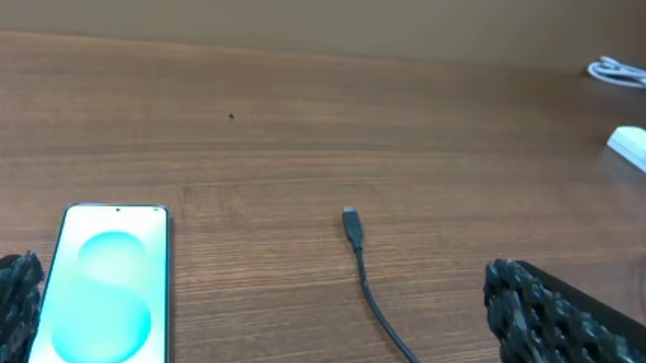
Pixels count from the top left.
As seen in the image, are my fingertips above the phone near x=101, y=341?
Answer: Yes.
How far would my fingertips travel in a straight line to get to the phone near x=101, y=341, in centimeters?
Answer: Approximately 20.2 centimeters.
